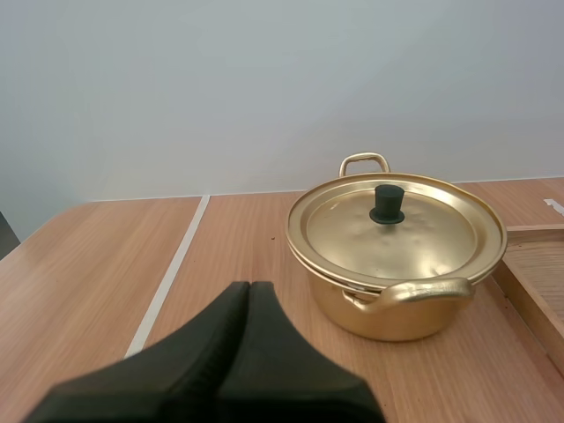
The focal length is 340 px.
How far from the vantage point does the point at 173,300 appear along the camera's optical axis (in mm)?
323

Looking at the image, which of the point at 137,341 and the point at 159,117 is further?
the point at 159,117

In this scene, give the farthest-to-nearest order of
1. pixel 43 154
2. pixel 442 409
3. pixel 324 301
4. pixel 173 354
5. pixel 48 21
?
pixel 43 154 → pixel 48 21 → pixel 324 301 → pixel 442 409 → pixel 173 354

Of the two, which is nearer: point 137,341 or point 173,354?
point 173,354

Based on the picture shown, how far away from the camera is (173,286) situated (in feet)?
1.11

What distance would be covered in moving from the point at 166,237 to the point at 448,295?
1.094 ft

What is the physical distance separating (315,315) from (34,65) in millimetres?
449

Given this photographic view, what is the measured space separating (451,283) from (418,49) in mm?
317

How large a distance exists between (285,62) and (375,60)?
0.11m

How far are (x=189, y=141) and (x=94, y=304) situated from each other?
23.9 centimetres

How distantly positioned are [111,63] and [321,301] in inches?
14.92

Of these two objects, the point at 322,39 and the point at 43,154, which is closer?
the point at 322,39

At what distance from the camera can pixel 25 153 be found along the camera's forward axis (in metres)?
0.48

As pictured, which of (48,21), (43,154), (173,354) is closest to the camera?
(173,354)

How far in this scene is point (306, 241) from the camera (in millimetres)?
271

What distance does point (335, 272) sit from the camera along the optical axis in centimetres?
23.4

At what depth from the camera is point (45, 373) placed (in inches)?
10.28

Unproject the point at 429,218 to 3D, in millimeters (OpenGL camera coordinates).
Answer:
(113, -7, -274)

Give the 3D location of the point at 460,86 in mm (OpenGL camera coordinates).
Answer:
(212, 153, -419)

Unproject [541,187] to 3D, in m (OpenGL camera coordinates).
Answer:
(0.339, 0.031, -0.454)

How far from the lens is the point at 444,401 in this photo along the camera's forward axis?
0.730ft

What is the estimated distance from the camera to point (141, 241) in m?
0.42

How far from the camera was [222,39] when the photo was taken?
1.308 feet
